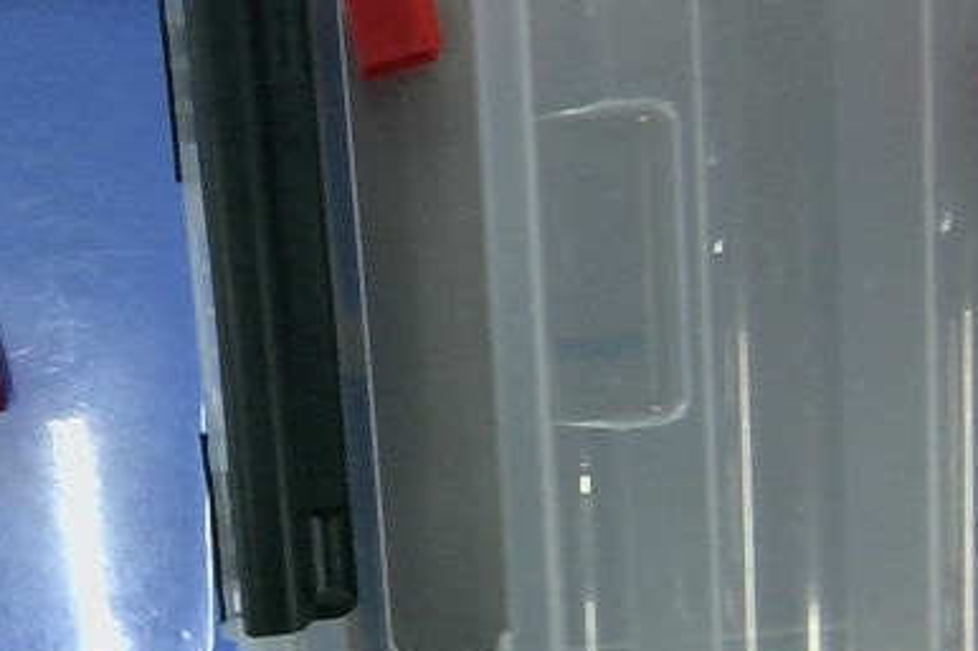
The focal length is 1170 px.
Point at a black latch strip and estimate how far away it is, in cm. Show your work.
Location: (247, 16)
Endpoints: (216, 293), (330, 283)
Apparent size = √((330 − 216)² + (293 − 283)²) = 114 px
Real size ≈ 3.1 cm
Distance from the camera = focal length × real size ÷ apparent size = 1170 × 3.1 ÷ 114 = 31.8 cm
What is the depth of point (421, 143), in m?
0.467
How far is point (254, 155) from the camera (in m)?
0.301
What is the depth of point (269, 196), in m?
0.304
